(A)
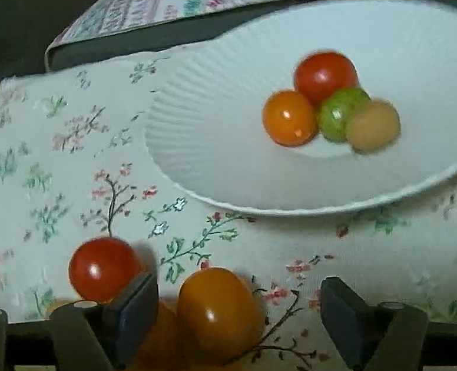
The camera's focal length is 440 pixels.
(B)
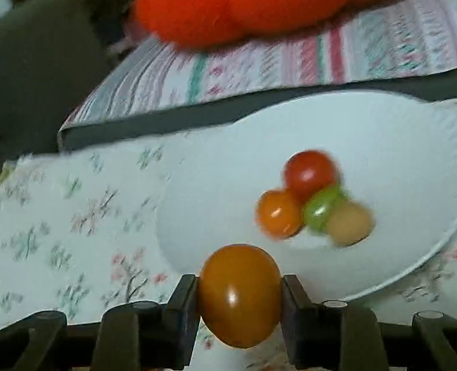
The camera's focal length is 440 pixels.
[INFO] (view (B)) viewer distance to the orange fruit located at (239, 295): 12.2 cm
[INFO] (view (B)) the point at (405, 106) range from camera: 29.8 cm
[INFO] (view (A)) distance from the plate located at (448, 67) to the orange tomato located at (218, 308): 18.8 cm
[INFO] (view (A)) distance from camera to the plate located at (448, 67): 22.9 cm
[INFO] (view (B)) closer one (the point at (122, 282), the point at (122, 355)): the point at (122, 355)
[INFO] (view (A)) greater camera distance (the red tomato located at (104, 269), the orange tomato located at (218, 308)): the red tomato
